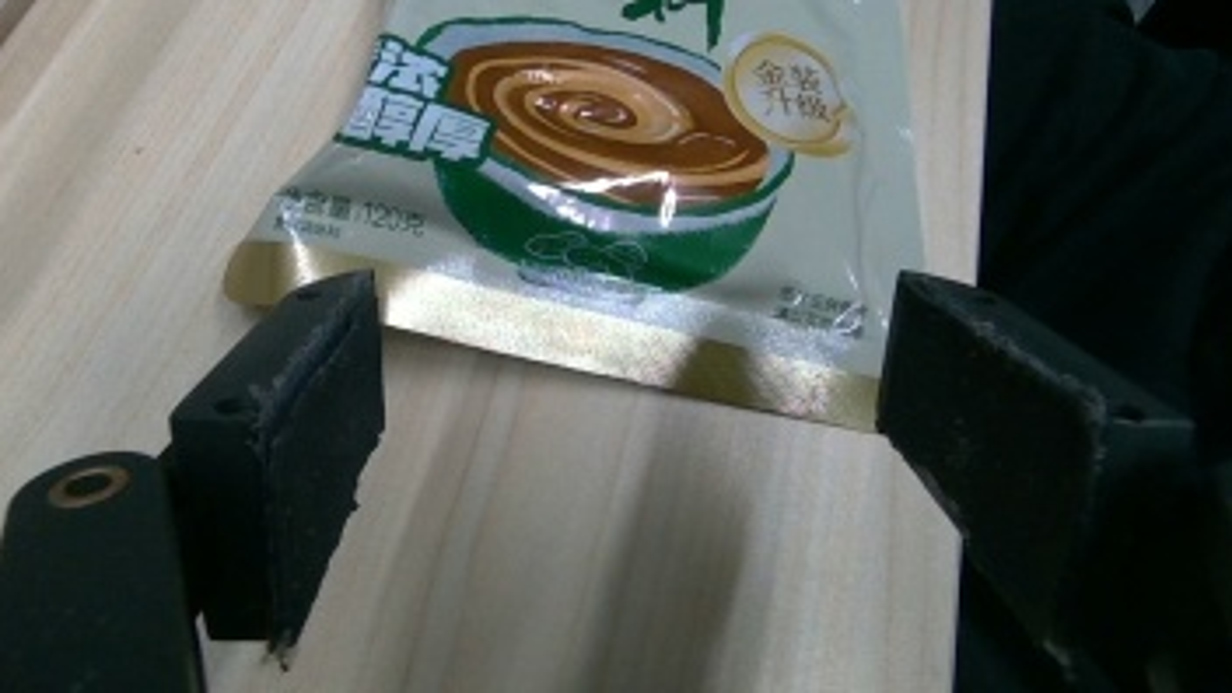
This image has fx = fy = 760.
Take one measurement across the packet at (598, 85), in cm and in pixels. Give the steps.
Physical size: about 10.7 cm
Edge pixels: (379, 40), (910, 150)
Size in the image = sqrt((910 - 379)^2 + (150 - 40)^2) = 542 px
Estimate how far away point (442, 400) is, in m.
0.130
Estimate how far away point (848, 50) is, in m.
0.163
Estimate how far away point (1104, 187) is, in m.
0.248
